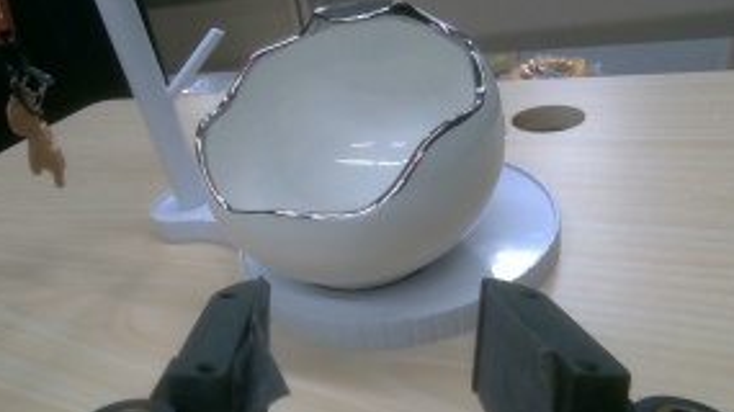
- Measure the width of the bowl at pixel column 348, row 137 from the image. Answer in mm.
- 123 millimeters.
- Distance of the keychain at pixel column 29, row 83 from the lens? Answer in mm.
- 307 millimeters.
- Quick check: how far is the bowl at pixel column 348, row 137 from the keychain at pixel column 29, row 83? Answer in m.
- 0.18 meters.
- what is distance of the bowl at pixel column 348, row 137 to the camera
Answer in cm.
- 29 centimeters.
